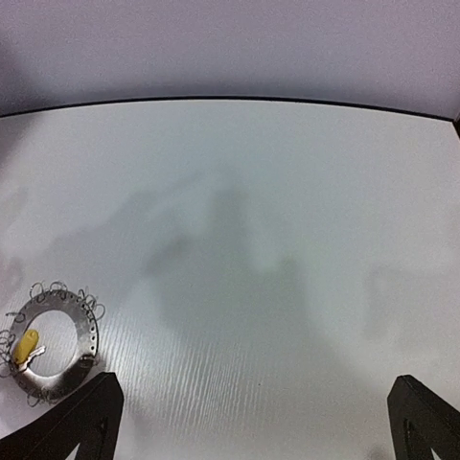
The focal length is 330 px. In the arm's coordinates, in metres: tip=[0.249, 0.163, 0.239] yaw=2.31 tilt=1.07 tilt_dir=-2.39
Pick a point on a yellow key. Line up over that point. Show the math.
Yellow key: at (27, 344)
Where the gripper would land: (264, 423)
Error right in the picture ≈ -0.289 m
Error up in the picture ≈ 0.062 m
Picture right, in the arm's axes = (cos(yaw), sin(yaw)) = (cos(2.31), sin(2.31)) = (-0.674, 0.739)
Picture up, in the arm's axes = (-sin(yaw), cos(yaw)) = (-0.739, -0.674)
Move = error right × picture right + error up × picture up = -0.289 × (-0.674, 0.739) + 0.062 × (-0.739, -0.674) = (0.149, -0.255) m
Goal = tip + move = (0.249, 0.163) + (0.149, -0.255) = (0.398, -0.092) m
Length of the move = √(0.149² + (-0.255)²) = 0.295 m
Lined up already (within 0.02 m)? 0.295 ≥ 0.02, so no
